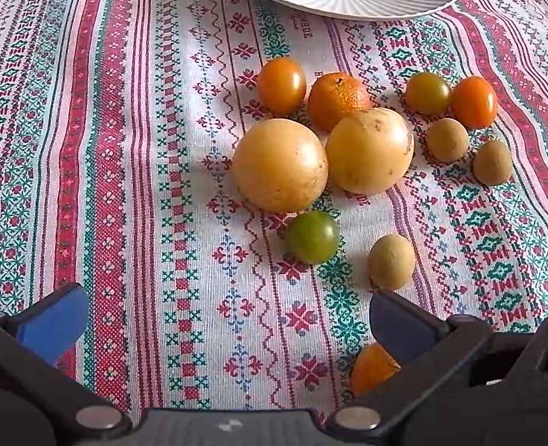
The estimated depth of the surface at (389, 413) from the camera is 6.6 cm.
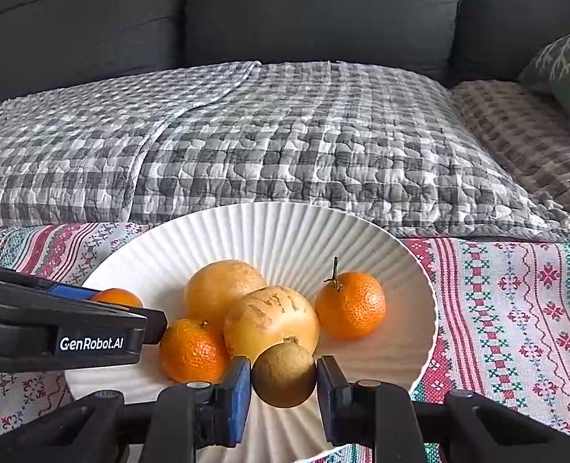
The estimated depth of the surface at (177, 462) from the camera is 6.1 cm.
